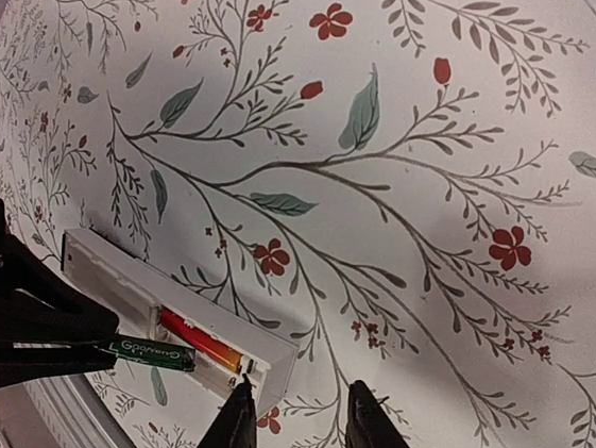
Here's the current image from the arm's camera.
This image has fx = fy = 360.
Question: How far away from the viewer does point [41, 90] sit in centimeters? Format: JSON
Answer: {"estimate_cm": 24.9}

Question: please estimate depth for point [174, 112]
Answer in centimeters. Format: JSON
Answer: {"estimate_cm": 16.6}

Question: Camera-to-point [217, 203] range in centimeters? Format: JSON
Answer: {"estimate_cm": 15.5}

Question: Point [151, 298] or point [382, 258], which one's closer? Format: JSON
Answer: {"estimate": "point [382, 258]"}

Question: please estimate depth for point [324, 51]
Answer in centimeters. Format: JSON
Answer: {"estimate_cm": 12.8}

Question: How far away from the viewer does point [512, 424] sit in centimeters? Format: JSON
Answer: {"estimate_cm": 10.0}

